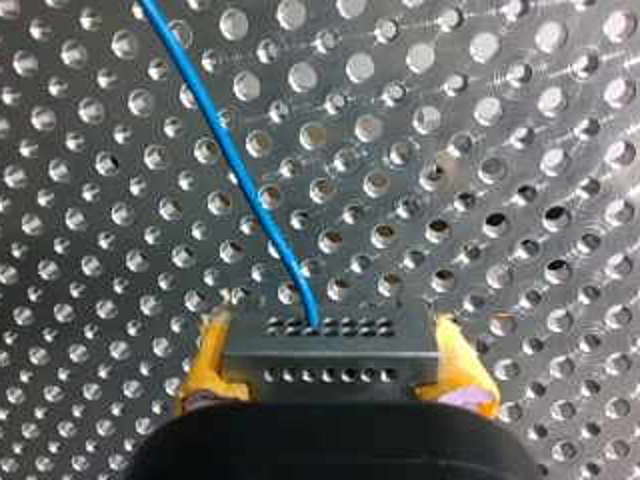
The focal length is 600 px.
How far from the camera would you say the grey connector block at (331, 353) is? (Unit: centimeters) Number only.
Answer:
11.6
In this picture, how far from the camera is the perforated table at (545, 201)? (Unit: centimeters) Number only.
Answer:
20.9
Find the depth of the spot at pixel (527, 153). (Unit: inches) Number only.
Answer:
8.0
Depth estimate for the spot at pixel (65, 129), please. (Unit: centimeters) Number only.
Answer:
22.8
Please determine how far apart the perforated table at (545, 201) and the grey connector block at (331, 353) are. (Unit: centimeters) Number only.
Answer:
12.5
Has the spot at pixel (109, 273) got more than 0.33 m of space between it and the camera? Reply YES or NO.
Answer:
NO.
